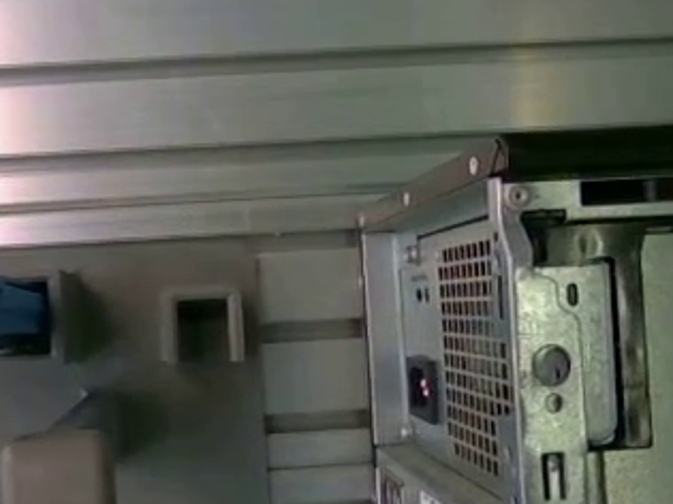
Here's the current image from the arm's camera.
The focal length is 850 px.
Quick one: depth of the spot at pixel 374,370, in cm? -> approx. 36.6 centimeters
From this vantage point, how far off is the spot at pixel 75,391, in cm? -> approx. 34.6 centimeters
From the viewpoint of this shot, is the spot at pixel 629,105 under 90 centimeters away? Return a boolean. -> true
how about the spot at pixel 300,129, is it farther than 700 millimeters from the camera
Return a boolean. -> false
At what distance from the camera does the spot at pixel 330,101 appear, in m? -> approx. 0.382 meters
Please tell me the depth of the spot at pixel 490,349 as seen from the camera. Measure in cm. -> approx. 26.5 centimeters
